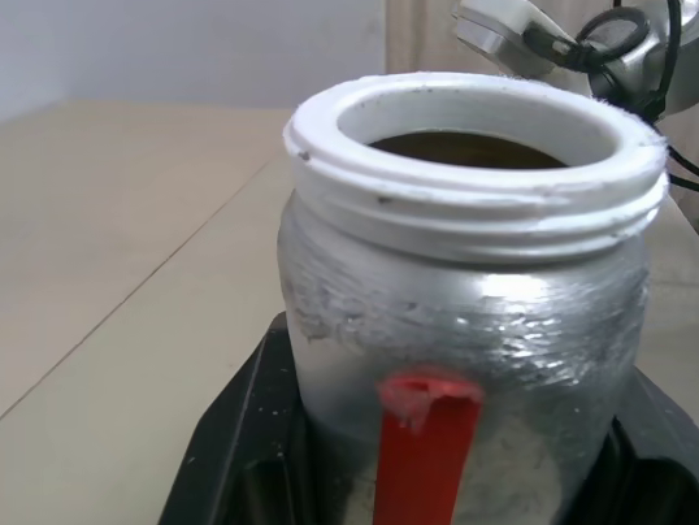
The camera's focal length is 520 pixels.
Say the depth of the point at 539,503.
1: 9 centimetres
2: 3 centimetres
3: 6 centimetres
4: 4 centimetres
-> 3: 6 centimetres
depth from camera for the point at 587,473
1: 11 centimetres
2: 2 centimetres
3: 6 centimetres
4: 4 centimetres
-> 3: 6 centimetres
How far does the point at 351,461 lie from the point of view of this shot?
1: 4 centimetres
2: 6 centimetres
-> 2: 6 centimetres
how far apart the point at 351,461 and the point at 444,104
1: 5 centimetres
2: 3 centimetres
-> 1: 5 centimetres
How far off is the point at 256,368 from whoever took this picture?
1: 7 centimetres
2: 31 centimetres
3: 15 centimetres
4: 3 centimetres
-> 1: 7 centimetres
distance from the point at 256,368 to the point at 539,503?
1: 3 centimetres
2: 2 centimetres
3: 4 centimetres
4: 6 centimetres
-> 3: 4 centimetres
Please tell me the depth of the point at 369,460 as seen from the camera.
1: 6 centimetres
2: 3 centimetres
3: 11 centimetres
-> 1: 6 centimetres
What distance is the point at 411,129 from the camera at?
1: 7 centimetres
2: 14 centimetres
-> 1: 7 centimetres
